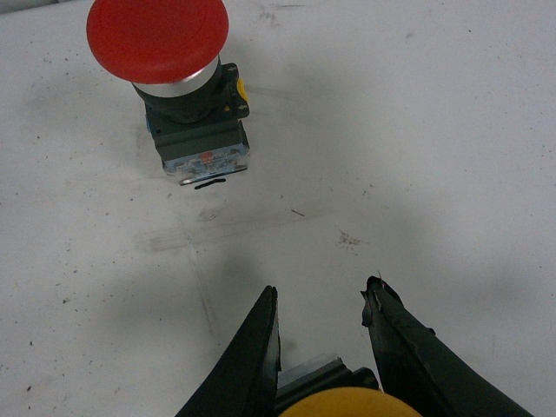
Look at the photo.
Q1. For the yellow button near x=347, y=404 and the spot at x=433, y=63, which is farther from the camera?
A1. The spot at x=433, y=63.

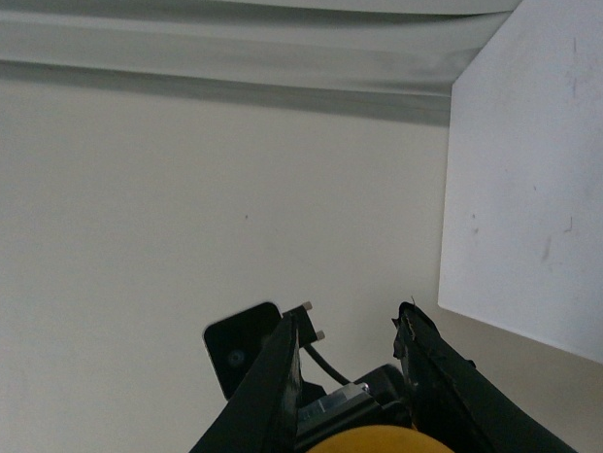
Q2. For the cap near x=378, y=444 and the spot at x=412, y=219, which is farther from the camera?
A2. The spot at x=412, y=219.

